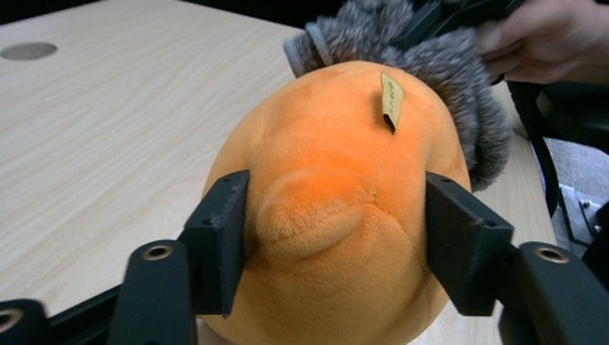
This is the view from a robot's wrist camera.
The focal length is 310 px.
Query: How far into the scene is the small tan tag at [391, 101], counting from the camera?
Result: 9.0 centimetres
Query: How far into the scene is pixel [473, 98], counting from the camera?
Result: 14.6 centimetres
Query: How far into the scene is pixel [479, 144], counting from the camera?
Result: 16.0 centimetres
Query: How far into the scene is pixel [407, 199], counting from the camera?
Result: 8.3 centimetres
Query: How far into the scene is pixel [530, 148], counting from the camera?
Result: 29.4 centimetres
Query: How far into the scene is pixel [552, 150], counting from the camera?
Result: 152.3 centimetres
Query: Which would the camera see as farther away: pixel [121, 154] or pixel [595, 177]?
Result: Pixel [595, 177]
